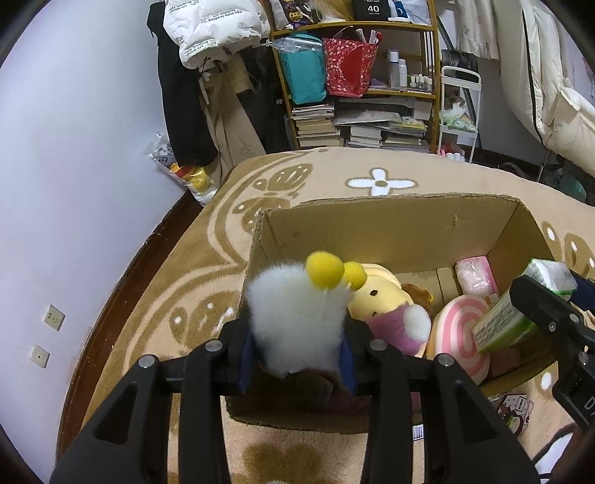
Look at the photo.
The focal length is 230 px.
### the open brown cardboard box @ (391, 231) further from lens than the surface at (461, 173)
No.

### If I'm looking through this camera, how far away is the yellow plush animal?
18.2 centimeters.

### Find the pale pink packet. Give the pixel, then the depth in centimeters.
(474, 276), 18.5 centimeters

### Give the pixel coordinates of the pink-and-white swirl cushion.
(461, 331)

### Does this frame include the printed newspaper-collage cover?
No.

